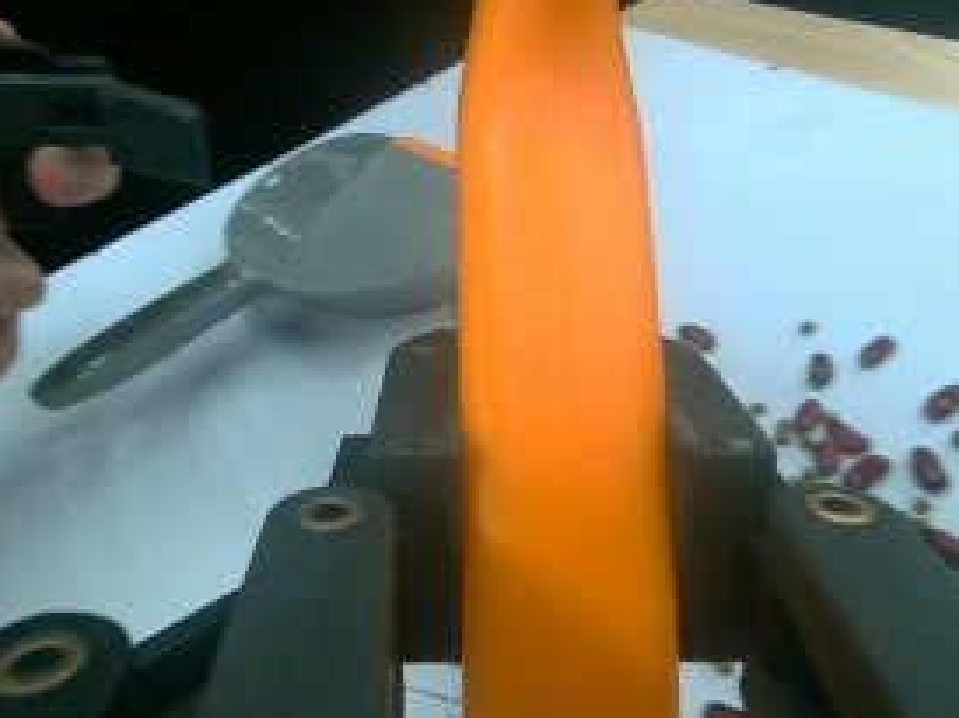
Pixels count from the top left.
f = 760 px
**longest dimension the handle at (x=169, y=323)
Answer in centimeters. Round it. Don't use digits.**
Ten centimetres

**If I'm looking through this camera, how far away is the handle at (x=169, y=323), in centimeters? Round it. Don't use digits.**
Thirty-three centimetres

